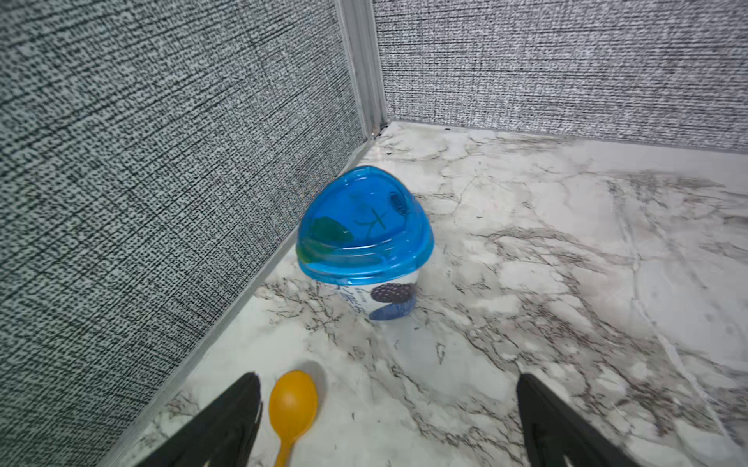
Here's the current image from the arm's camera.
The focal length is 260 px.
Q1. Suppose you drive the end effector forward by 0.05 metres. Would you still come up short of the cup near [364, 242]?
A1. yes

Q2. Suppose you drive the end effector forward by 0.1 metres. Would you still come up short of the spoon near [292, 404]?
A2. no

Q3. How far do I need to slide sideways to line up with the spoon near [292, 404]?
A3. 6.8 centimetres left

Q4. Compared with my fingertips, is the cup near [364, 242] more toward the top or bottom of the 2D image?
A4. top

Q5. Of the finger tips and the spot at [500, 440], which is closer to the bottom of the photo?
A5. the spot at [500, 440]

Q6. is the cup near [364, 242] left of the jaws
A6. yes

